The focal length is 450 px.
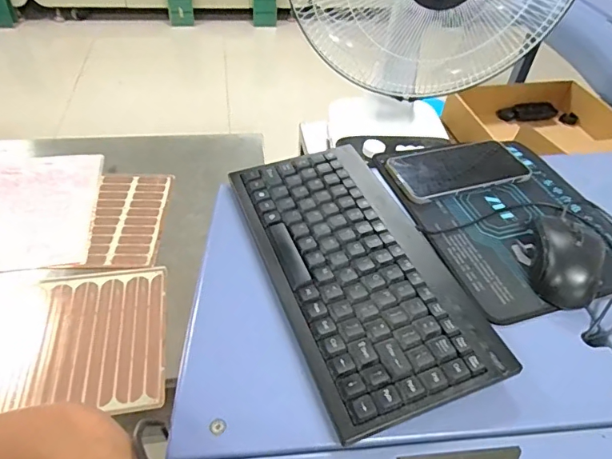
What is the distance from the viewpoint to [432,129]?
3.418 feet

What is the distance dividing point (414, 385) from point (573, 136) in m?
1.122

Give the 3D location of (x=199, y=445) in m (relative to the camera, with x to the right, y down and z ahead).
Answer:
(-0.072, 0.146, 0.305)

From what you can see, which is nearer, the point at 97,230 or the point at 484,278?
the point at 484,278

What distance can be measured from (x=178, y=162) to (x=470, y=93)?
2.480 feet

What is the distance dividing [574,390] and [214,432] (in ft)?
0.905

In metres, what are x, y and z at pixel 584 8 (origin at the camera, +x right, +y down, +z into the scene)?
(0.831, -0.660, 1.349)

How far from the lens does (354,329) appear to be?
1.157ft

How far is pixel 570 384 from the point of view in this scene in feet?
1.166

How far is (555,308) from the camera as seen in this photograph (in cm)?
40.8

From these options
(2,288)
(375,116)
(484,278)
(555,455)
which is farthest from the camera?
(375,116)

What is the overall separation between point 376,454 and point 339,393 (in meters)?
0.046

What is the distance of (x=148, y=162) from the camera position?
974 millimetres

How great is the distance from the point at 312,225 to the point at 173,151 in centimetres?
67.1

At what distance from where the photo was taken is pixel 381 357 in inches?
13.21

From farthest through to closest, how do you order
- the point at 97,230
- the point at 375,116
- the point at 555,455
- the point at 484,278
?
the point at 375,116 > the point at 97,230 > the point at 484,278 > the point at 555,455

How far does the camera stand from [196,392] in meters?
0.333

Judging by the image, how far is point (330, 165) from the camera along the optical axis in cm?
49.3

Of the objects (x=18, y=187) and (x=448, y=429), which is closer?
(x=448, y=429)

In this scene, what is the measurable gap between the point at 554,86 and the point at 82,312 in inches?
48.39

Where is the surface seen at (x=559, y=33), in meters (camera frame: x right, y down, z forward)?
(0.751, -0.582, 1.339)

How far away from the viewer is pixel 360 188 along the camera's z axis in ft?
1.536

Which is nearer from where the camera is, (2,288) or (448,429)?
(448,429)
